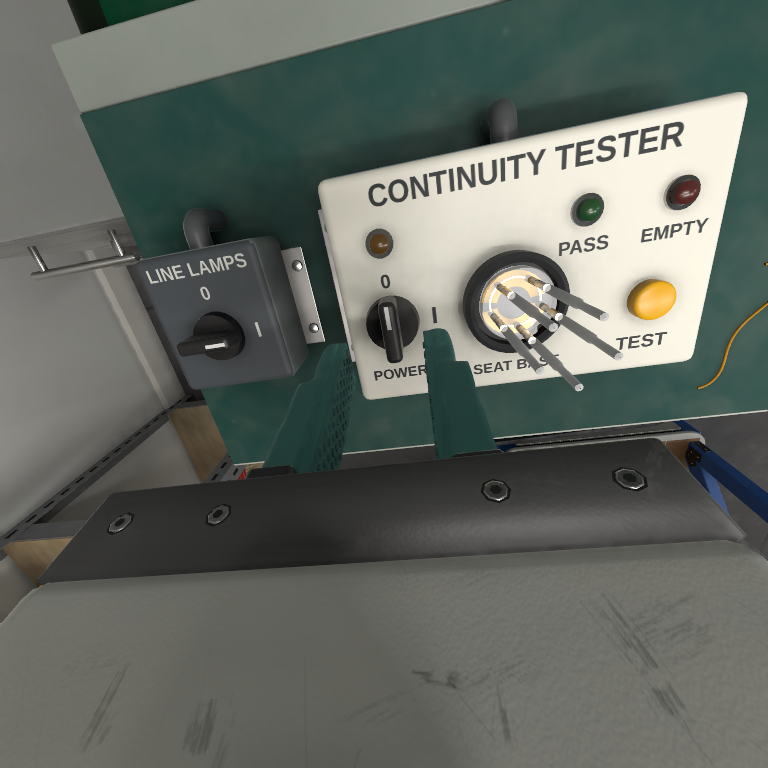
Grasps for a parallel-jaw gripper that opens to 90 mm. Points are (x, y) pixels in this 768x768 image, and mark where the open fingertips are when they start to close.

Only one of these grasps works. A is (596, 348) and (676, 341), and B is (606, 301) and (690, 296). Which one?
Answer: B

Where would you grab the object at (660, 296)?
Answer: [[624, 335], [673, 258]]

